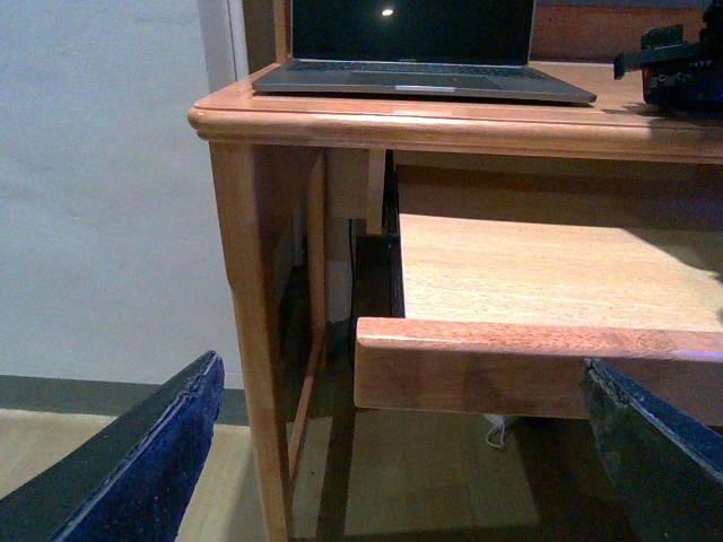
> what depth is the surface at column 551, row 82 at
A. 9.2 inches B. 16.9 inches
B
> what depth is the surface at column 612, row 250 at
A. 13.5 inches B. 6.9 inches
A
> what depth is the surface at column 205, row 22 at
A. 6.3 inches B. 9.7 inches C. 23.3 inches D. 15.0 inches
C
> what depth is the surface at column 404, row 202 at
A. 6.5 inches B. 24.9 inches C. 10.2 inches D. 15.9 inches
D
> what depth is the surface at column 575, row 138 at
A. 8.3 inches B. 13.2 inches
B
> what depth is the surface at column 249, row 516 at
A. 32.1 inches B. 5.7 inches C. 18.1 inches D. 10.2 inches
A
